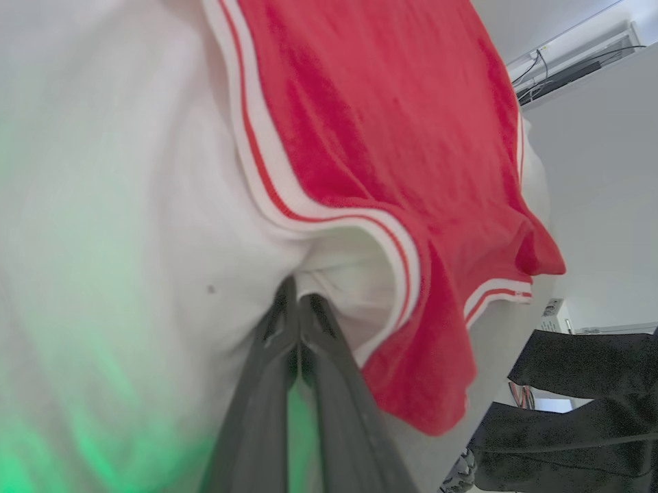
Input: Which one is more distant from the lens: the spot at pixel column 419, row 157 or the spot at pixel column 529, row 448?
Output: the spot at pixel column 529, row 448
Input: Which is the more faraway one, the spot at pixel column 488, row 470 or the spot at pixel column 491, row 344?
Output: the spot at pixel column 488, row 470
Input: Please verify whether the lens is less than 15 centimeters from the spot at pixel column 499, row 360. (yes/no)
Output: no
